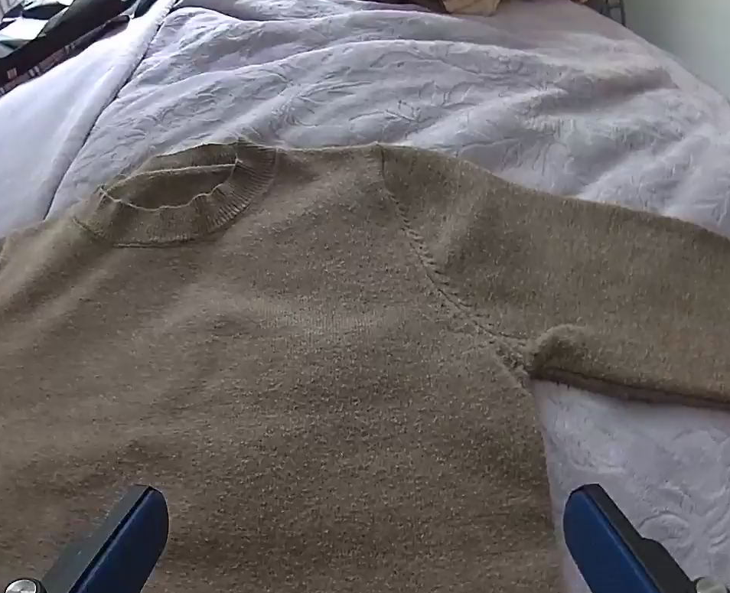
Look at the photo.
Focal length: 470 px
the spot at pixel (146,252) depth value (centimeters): 29.2
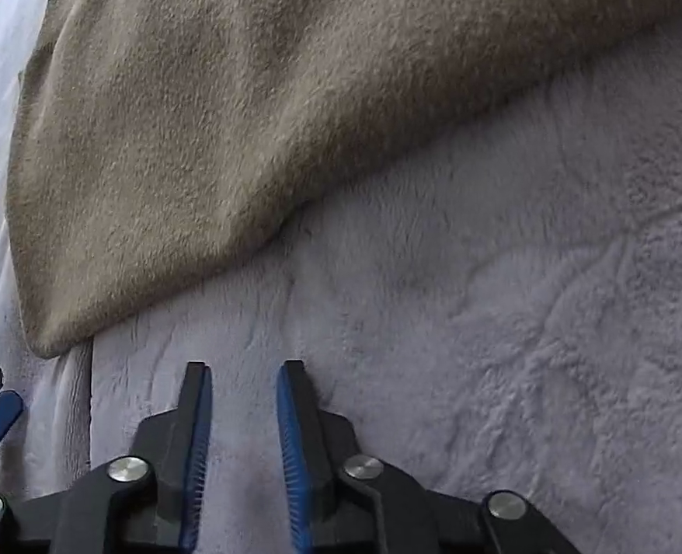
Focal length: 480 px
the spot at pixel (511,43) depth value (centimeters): 8.3
